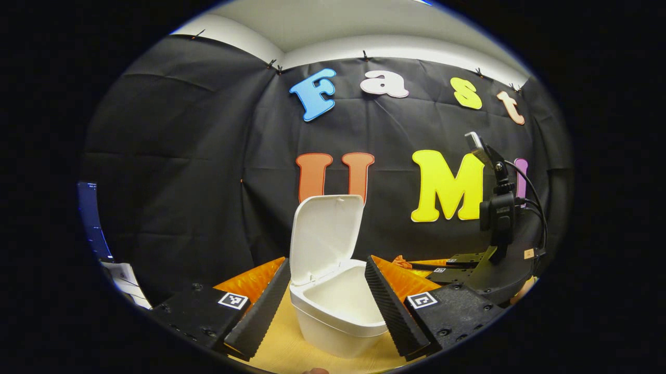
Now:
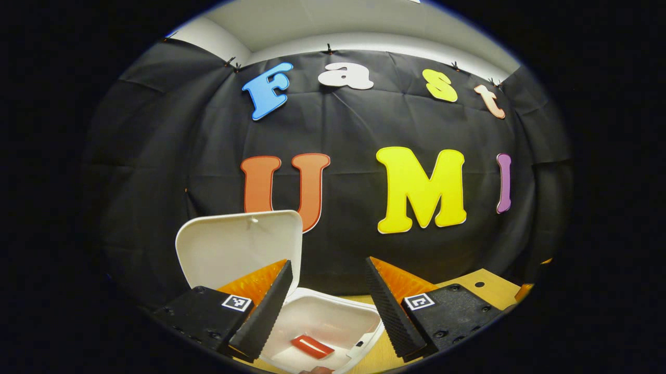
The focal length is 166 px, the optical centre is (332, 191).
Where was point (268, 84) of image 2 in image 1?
[315, 88]
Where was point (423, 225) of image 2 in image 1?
[448, 217]
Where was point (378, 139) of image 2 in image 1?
[414, 142]
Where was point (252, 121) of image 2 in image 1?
[303, 122]
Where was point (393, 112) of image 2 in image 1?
[426, 119]
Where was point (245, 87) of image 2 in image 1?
[293, 90]
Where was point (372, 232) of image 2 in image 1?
[406, 220]
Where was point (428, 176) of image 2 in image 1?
[454, 176]
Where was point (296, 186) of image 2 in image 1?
[346, 180]
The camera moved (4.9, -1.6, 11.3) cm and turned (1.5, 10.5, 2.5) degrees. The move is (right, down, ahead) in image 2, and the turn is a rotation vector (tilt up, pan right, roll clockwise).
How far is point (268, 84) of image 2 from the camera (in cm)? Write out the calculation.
Same point in image 1: (315, 88)
Lens distortion: too large to triangulate
Estimated depth ≈ 57.3 cm
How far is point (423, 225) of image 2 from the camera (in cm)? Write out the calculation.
Same point in image 1: (448, 217)
Lens distortion: too large to triangulate
Estimated depth ≈ 48.0 cm
